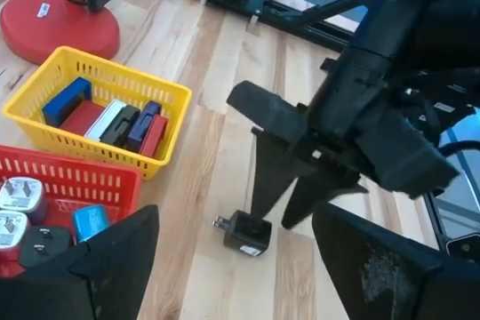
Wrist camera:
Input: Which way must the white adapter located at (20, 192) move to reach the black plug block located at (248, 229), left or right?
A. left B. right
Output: B. right
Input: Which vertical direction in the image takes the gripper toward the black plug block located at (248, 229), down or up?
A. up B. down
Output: B. down
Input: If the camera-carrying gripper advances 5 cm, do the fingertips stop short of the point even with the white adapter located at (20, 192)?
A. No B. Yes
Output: B. Yes
